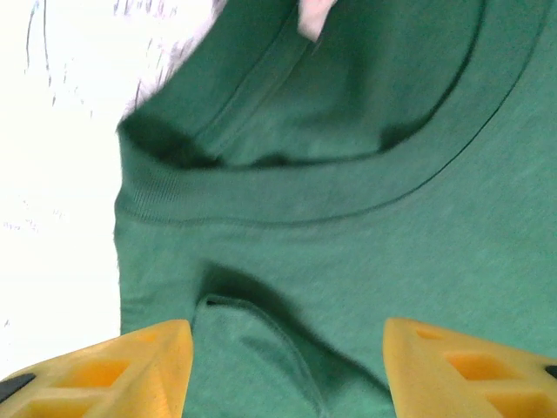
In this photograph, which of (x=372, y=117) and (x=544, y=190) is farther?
(x=544, y=190)

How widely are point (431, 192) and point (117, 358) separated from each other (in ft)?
0.45

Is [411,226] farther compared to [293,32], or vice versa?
[411,226]

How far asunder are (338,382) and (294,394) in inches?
0.97

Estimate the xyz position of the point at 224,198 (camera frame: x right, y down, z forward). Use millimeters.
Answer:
(-24, -5, 141)

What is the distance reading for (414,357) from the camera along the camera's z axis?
0.238ft

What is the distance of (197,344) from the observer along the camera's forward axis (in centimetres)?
16.8

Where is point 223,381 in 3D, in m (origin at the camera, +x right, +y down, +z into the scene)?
(-0.031, 0.091, 0.177)

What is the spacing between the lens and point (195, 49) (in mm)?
121

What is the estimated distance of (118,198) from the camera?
0.14m

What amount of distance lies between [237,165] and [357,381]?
139 mm

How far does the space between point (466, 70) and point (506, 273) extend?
0.345 feet

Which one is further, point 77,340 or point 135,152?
point 77,340

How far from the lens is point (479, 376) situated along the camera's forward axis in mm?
69

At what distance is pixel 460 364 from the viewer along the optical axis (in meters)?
0.07

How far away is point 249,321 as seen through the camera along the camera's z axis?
0.16m

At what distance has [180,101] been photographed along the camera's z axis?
0.413ft

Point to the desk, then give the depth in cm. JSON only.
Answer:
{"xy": [52, 174], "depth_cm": 13.3}
